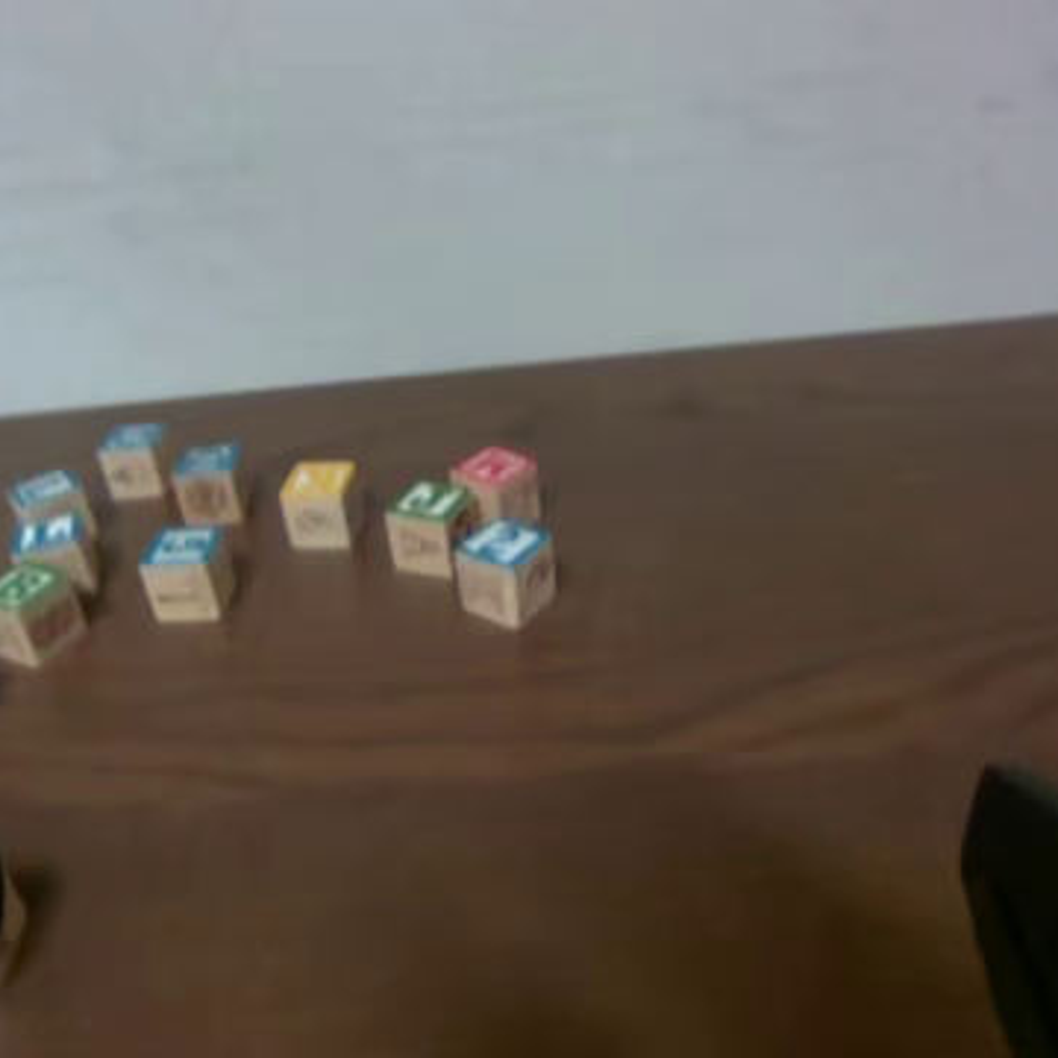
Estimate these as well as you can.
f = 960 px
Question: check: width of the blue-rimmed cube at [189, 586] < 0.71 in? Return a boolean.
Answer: false

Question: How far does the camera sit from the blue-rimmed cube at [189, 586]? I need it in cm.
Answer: It's roughly 40.5 cm from the lens.

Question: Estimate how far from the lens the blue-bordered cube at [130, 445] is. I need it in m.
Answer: The camera is 0.505 m from the blue-bordered cube at [130, 445].

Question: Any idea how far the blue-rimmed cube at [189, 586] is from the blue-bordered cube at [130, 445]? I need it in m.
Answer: Roughly 0.135 m in a straight line.

